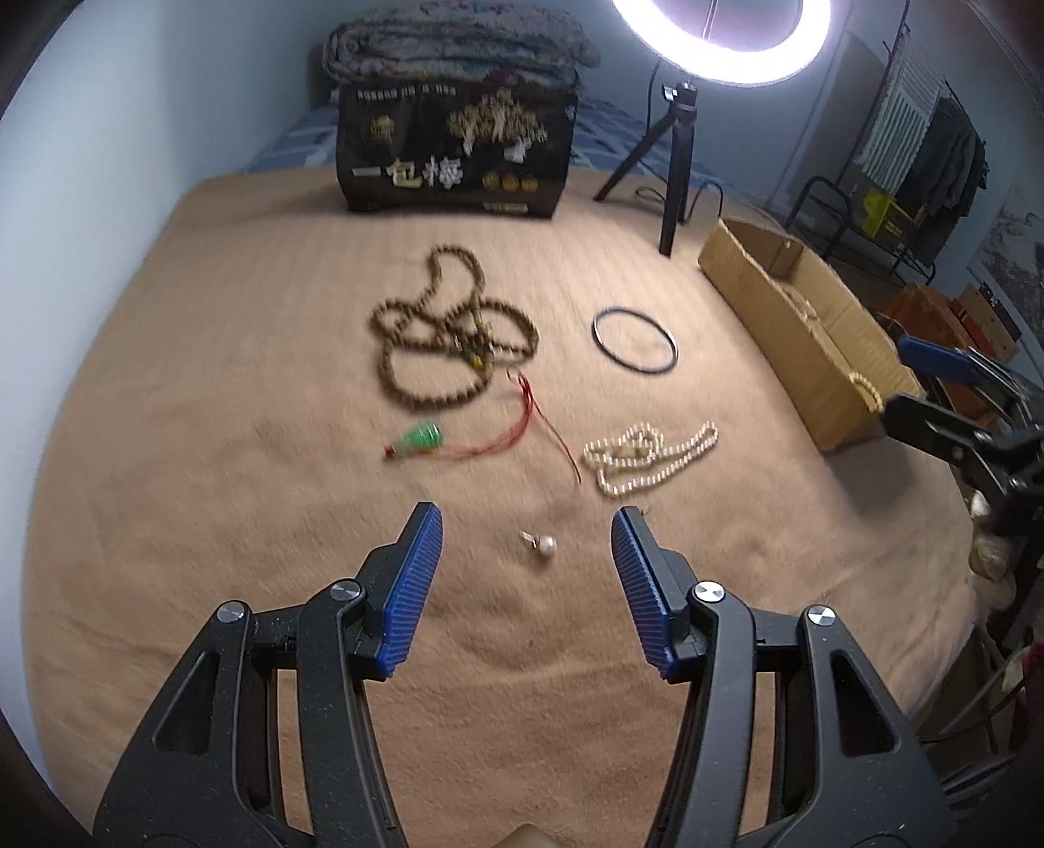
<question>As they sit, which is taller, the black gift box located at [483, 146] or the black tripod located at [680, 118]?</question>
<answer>The black tripod.</answer>
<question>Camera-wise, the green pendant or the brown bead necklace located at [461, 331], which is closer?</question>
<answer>The green pendant.</answer>
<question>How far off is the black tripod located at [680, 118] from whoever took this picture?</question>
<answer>Roughly 325 millimetres.</answer>
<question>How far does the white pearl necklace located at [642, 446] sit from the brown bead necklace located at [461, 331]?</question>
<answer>Roughly 140 millimetres.</answer>
